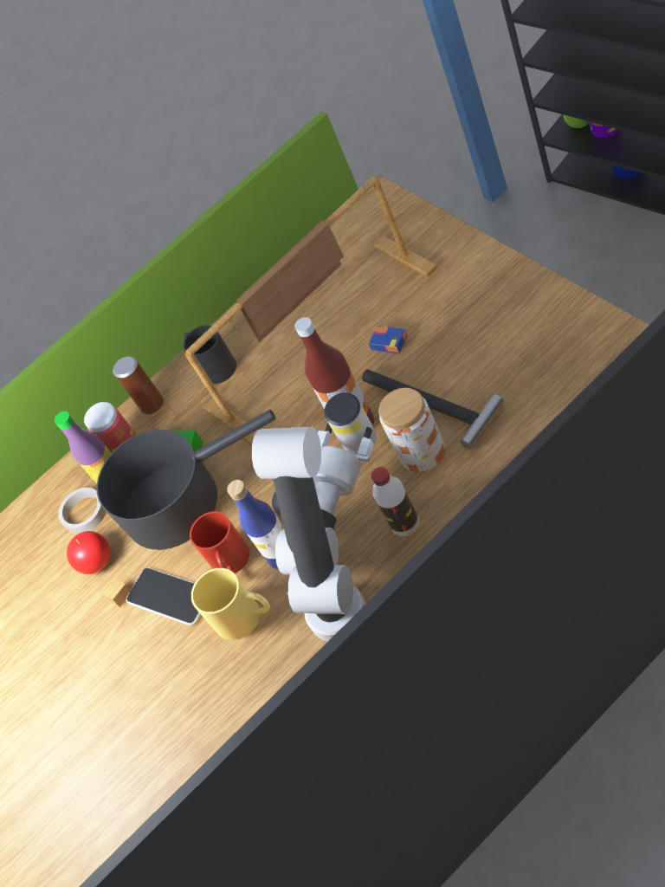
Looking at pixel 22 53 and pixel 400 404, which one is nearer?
pixel 400 404

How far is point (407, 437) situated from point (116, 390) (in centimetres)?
85.9

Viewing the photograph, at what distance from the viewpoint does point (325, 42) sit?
14.594ft

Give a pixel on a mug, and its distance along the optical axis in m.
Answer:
[212,354], 2.513 m

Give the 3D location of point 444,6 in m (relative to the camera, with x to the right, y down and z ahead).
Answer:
(0.285, -1.112, 3.220)

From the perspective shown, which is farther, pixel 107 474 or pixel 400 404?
pixel 107 474

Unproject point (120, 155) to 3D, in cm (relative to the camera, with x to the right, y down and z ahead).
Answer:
(-74.5, -101.3, 445.3)

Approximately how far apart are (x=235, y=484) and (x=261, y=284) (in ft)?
1.447

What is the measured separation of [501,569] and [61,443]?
110.5 centimetres

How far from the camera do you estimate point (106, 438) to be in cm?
245.2

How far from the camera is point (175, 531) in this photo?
2.340 metres

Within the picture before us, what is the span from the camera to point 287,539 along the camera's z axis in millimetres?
2133

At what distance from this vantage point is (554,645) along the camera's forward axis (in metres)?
2.427

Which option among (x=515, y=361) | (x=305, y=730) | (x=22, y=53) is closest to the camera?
(x=305, y=730)

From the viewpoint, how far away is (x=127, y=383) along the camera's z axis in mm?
2503

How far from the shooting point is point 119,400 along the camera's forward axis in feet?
9.251

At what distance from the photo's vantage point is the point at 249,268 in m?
2.873

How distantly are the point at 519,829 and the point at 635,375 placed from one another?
3.604ft
